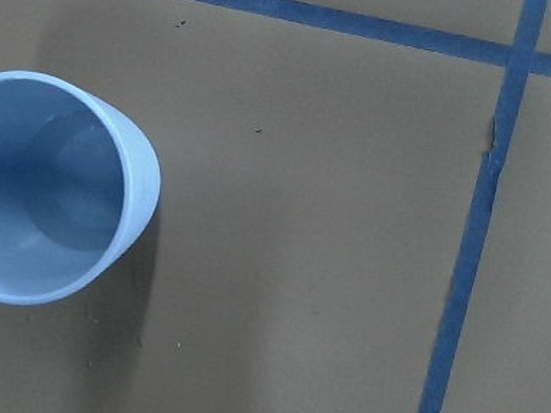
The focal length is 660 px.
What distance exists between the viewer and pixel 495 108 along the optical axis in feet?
1.025

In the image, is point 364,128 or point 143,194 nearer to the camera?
point 143,194

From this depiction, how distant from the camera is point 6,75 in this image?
21.6cm

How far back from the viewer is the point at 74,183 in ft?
1.033

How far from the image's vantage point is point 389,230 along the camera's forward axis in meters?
0.318

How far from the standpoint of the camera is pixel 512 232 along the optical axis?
0.316 meters

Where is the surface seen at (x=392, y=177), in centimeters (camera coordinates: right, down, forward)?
(5.4, -1.4, 31.6)

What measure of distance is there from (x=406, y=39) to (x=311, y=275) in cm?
11.9

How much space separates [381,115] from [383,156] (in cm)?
1.9

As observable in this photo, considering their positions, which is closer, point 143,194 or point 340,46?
point 143,194

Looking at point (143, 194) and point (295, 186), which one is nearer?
point (143, 194)

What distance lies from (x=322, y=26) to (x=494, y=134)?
0.093 m

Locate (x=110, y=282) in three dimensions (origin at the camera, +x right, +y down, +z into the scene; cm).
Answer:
(-8.1, 3.8, 32.5)

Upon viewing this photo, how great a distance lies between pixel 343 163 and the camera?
31.6 centimetres

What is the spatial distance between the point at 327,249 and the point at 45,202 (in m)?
0.135

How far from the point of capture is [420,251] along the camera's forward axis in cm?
31.8

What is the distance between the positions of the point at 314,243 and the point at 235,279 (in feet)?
0.137

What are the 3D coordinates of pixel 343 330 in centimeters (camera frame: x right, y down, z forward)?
(3.1, 5.8, 32.2)

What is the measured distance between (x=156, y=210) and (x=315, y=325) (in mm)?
94

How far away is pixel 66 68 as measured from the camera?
31.8cm

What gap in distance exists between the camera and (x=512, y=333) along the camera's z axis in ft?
1.049
